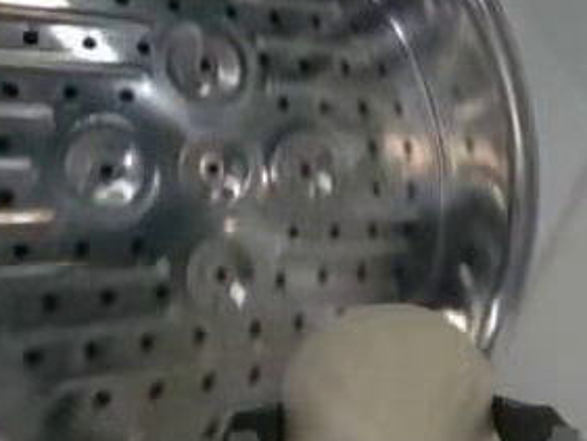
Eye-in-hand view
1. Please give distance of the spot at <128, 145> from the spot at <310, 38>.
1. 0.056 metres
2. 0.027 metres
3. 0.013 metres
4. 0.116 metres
4.
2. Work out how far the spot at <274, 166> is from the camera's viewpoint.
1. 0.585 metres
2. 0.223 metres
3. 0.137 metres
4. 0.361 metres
4.
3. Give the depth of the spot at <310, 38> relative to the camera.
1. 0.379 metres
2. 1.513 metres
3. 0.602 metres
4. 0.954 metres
1.
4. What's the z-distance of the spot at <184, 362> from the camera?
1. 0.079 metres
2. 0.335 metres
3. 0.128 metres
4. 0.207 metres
2.
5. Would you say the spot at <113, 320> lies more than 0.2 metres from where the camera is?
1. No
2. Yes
2.
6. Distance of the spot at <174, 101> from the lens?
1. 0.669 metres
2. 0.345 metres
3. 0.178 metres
2.
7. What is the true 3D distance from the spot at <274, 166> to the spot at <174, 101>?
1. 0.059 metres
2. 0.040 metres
1.
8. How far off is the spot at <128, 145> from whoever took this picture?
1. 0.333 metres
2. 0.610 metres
1.
